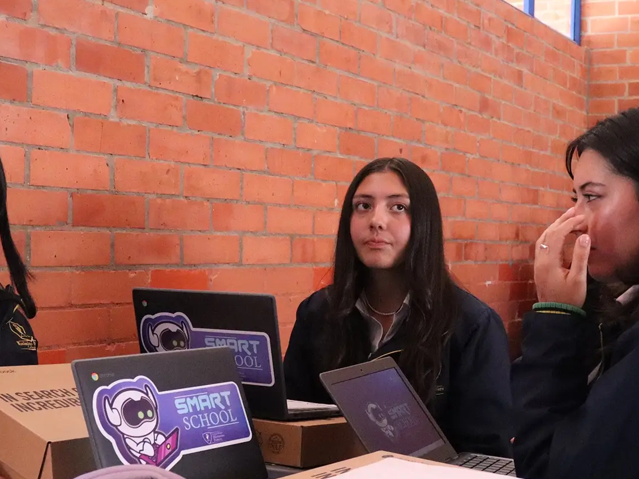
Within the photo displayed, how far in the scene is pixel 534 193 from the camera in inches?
181

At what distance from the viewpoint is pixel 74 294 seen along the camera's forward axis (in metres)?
2.17

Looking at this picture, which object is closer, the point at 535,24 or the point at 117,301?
the point at 117,301

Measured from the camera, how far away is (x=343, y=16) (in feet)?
10.4

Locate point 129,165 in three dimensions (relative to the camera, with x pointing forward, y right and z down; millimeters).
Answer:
(2314, -483, -189)

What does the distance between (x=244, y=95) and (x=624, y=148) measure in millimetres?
1355

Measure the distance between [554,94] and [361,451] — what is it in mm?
3576

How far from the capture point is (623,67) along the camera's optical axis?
17.1 feet

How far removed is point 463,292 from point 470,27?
1.95 meters

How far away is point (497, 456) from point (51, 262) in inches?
43.3

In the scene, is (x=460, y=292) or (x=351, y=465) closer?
(x=351, y=465)

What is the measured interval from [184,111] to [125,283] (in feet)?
1.66

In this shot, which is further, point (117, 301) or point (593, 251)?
point (117, 301)

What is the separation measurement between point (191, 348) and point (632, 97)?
13.5 feet

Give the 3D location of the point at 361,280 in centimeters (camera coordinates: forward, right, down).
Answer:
(247, 11, 11)

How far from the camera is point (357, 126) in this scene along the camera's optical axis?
128 inches

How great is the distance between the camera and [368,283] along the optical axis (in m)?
2.47

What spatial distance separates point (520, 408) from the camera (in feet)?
4.99

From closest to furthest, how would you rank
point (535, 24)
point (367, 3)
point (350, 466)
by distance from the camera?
point (350, 466) → point (367, 3) → point (535, 24)

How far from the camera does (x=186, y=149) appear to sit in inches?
97.9

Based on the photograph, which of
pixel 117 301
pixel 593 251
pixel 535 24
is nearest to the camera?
pixel 593 251

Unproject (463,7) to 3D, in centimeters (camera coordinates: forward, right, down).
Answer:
(394, 60, -97)

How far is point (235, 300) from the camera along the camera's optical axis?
169 cm
